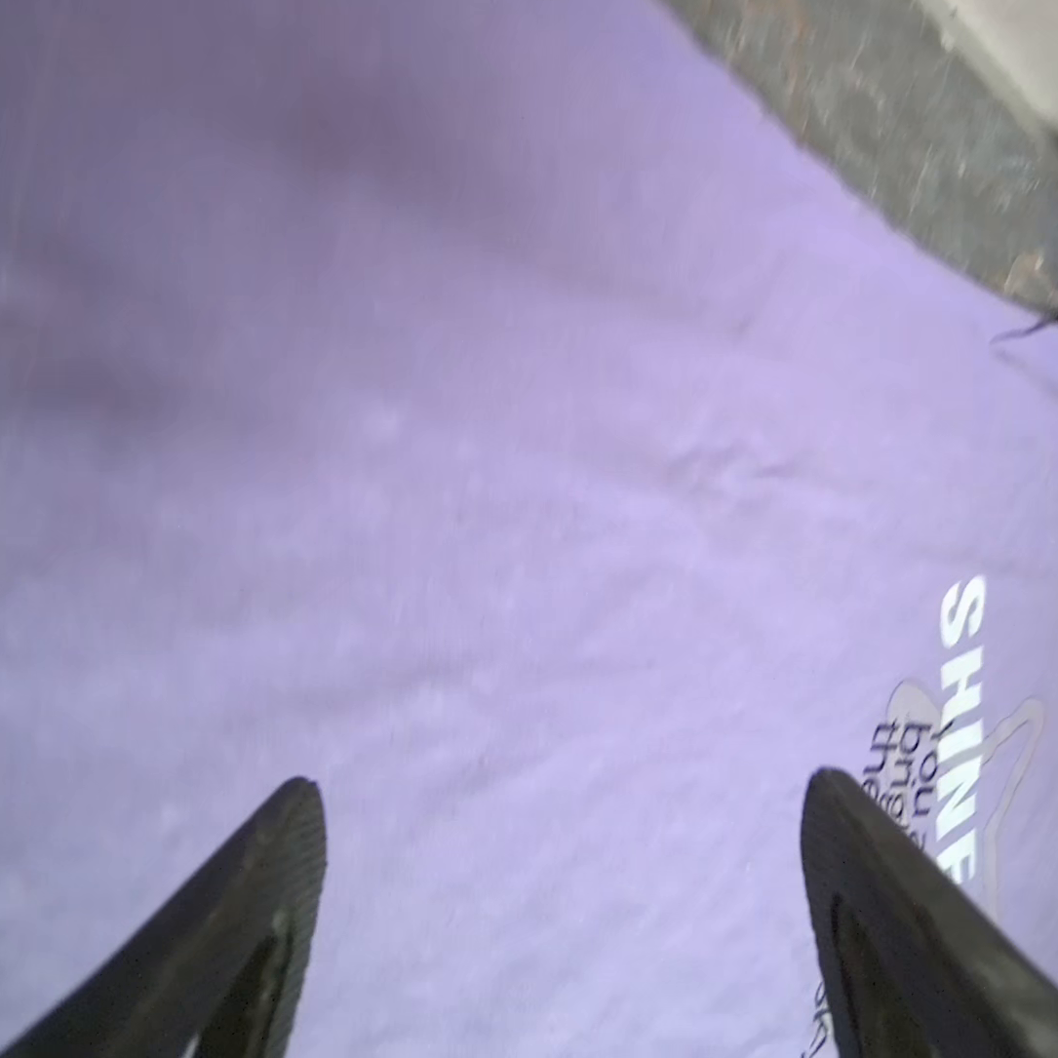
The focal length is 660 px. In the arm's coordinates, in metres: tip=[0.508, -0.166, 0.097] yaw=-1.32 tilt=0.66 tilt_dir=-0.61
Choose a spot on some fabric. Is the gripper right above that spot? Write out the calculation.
Fabric: pixel (441, 448)
Where the gripper would land: (396, 651)
Error right in the image ~ 0.012 m
Error up in the image ~ 0.047 m
Image right, in the arm's axes = (cos(yaw), sin(yaw)) = (cos(-1.32), sin(-1.32)) = (0.248, -0.969)
Image up, in the arm's axes = (-sin(yaw), cos(yaw)) = (0.969, 0.248)
Move = error right * image right + error up * image up = 0.012 * (0.248, -0.969) + 0.047 * (0.969, 0.248) = (0.049, 0.000) m
New position = tip + move = (0.508, -0.166) + (0.049, 0.000) = (0.557, -0.166) m
Distance to move = sqrt(0.049**2 + 0.000**2) = 0.049 m
Lined up (within 0.02 m)? 0.049 >= 0.02, so no
